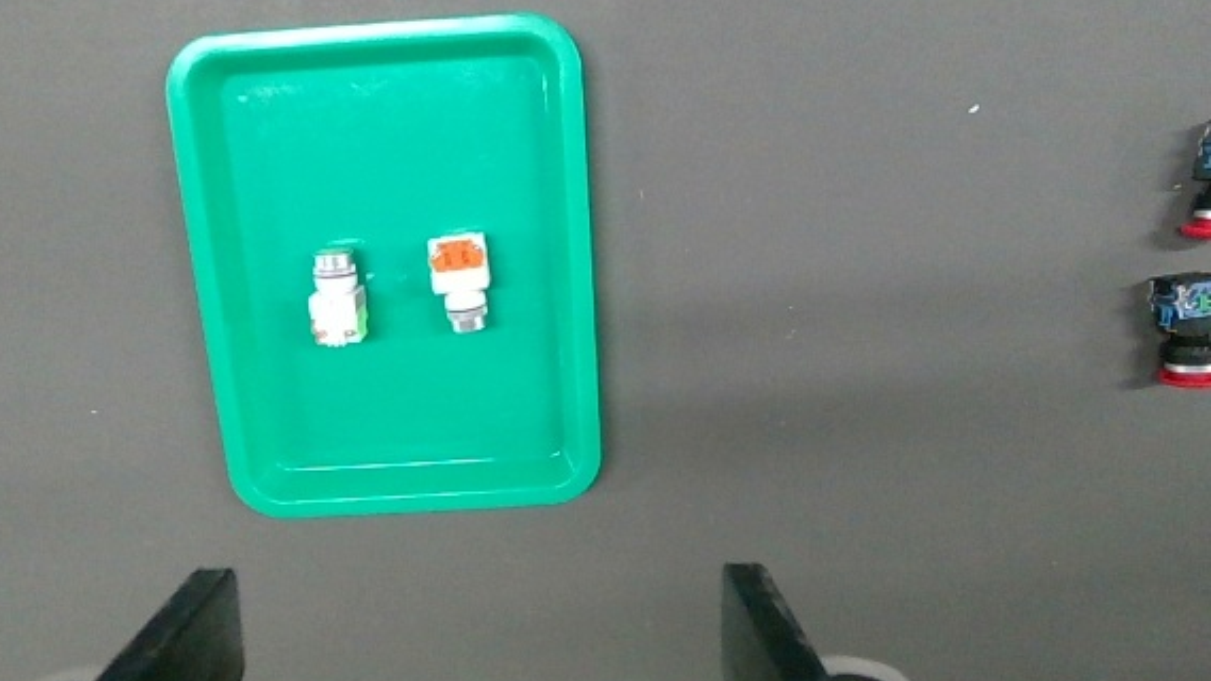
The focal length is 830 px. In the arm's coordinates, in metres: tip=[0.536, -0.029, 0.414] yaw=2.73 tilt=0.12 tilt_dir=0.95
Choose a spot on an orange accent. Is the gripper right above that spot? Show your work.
Orange accent: pixel (456, 256)
Going straight down, the gripper lands at: (536, 274)
Error right in the picture ~ -0.051 m
Error up in the picture ~ 0.018 m
Picture right, in the arm's axes = (cos(yaw), sin(yaw)) = (cos(2.73), sin(2.73)) = (-0.916, 0.400)
Picture up, in the arm's axes = (-sin(yaw), cos(yaw)) = (-0.400, -0.916)
Move = error right * picture right + error up * picture up = -0.051 * (-0.916, 0.400) + 0.018 * (-0.400, -0.916) = (0.040, -0.037) m
Target = tip + move = (0.536, -0.029) + (0.040, -0.037) = (0.576, -0.066) m
Distance to move = sqrt(0.040**2 + (-0.037)**2) = 0.054 m
Lined up (within 0.02 m)? 0.054 >= 0.02, so no
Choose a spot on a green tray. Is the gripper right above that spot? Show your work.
Green tray: pixel (375, 139)
Going straight down, the gripper lands at: (536, 274)
Error right in the picture ~ -0.106 m
Error up in the picture ~ 0.095 m
Picture right, in the arm's axes = (cos(yaw), sin(yaw)) = (cos(2.73), sin(2.73)) = (-0.916, 0.400)
Picture up, in the arm's axes = (-sin(yaw), cos(yaw)) = (-0.400, -0.916)
Move = error right * picture right + error up * picture up = -0.106 * (-0.916, 0.400) + 0.095 * (-0.400, -0.916) = (0.059, -0.129) m
Target = tip + move = (0.536, -0.029) + (0.059, -0.129) = (0.595, -0.158) m
Distance to move = sqrt(0.059**2 + (-0.129)**2) = 0.142 m
Lined up (within 0.02 m)? 0.142 >= 0.02, so no
